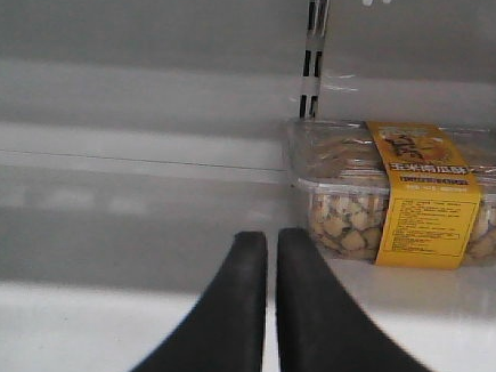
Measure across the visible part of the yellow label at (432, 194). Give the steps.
Physical size ≈ 7.2 cm
Edge pixels: (390, 197), (480, 191)
Apparent size = sqrt((480 - 390)^2 + (197 - 191)^2) = 90 px
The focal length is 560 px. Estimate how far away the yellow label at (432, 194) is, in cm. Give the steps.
Depth = focal length * physical size / apparent size = 560 * 7.2 / 90 = 44.8 cm
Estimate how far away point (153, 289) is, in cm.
45.8
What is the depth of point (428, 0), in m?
0.560
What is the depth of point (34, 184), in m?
0.603
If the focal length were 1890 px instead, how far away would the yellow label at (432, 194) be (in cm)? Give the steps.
Depth = focal length * physical size / apparent size = 1890 * 7.2 / 90 = 151.2 cm
